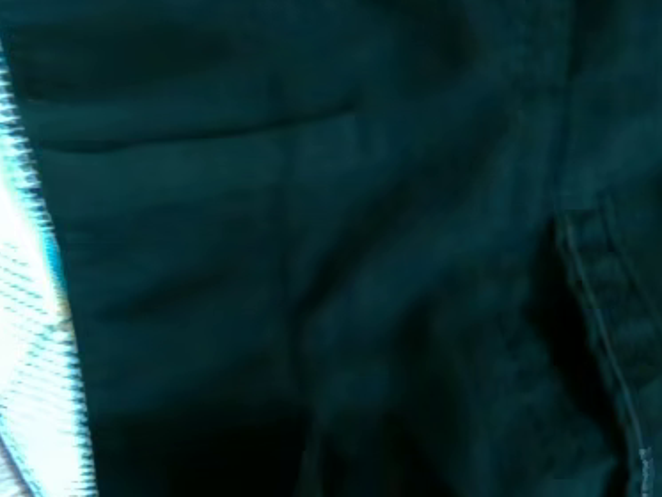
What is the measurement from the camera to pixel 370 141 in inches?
4.67

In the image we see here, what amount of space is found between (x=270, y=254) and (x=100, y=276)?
0.105 ft

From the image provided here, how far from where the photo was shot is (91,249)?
0.337 ft

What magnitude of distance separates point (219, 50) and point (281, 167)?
2.5 centimetres

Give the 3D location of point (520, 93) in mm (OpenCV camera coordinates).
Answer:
(44, -36, 130)

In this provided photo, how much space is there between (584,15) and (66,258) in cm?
12.3

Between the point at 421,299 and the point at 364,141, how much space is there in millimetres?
41

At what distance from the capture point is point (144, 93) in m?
0.099

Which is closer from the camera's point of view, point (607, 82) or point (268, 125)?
point (268, 125)

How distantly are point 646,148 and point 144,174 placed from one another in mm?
130

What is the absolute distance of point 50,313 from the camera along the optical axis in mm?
106

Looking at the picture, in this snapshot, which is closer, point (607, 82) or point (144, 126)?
point (144, 126)

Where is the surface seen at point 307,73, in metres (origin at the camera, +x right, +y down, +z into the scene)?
(-0.004, -0.034, 0.110)

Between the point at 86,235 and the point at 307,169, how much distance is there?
4.3 centimetres

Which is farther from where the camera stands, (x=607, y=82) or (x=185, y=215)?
(x=607, y=82)

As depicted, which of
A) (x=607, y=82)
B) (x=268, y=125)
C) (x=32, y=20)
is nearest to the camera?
(x=32, y=20)

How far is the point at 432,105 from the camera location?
12.1cm

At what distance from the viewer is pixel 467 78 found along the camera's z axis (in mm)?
123

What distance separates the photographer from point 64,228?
100 millimetres

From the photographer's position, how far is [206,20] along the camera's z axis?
99mm

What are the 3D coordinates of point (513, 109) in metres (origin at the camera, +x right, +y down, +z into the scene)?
(0.042, -0.032, 0.131)

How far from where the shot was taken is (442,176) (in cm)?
12.9

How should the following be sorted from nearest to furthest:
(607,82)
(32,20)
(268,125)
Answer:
1. (32,20)
2. (268,125)
3. (607,82)
